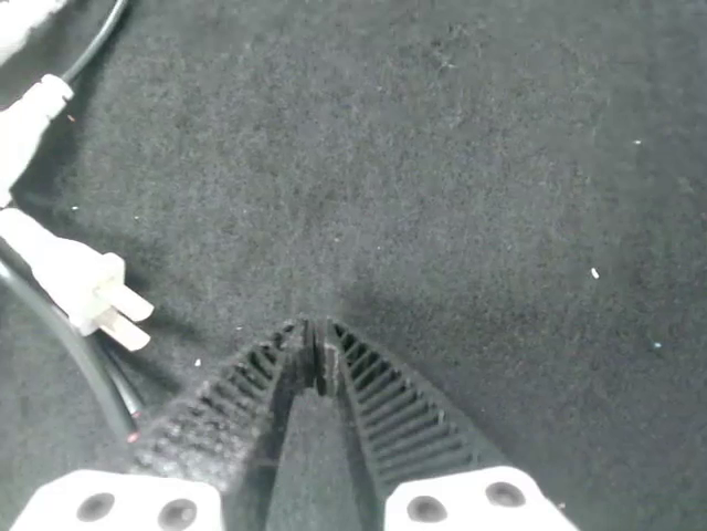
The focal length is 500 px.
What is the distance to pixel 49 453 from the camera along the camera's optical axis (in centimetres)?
13.9

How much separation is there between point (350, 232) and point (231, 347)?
1.75 inches

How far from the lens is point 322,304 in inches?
5.23

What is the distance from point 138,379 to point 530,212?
11.3 centimetres

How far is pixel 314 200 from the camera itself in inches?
5.26

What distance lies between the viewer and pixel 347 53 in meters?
0.14

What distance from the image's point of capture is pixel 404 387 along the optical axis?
0.332 ft

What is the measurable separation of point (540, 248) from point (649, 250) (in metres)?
0.03

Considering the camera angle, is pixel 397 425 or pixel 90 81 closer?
pixel 397 425

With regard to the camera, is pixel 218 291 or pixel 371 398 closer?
pixel 371 398

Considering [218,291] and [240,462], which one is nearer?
[240,462]

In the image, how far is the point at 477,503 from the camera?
0.07 metres

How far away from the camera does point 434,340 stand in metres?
0.13

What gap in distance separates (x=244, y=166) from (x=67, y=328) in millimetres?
64

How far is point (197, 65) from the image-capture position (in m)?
0.14

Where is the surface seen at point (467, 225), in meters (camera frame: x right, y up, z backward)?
(0.031, 0.009, -0.130)

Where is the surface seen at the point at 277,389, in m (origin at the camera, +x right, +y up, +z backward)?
(-0.014, -0.027, -0.102)
